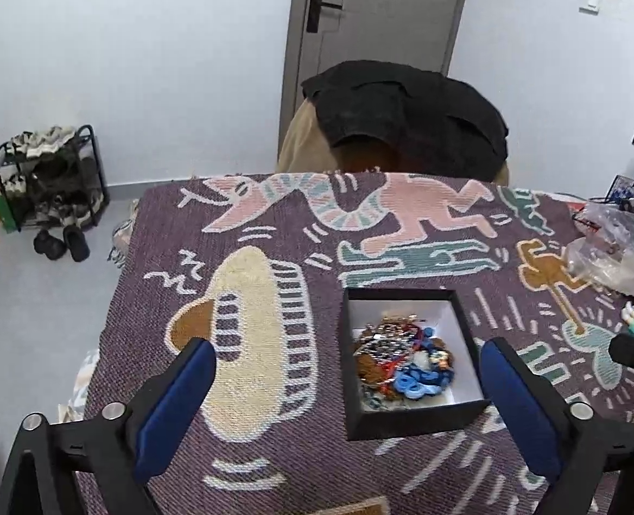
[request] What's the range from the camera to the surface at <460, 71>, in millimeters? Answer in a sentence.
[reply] In this image, the depth of the surface at <460, 71> is roughly 1417 millimeters.
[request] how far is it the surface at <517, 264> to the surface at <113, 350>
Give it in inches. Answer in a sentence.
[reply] In the real scene, the surface at <517, 264> and the surface at <113, 350> are separated by 19.6 inches, point to point.
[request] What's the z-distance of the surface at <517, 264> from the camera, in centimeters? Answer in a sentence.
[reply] From where the picture was taken, the surface at <517, 264> is about 41.1 centimeters away.
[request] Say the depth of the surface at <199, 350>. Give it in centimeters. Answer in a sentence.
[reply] The camera sees the surface at <199, 350> at a depth of 10.7 centimeters.
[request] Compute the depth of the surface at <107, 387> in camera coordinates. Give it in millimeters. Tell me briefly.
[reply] The depth of the surface at <107, 387> is 224 millimeters.
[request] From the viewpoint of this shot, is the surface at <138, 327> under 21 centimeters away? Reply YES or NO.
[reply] NO.
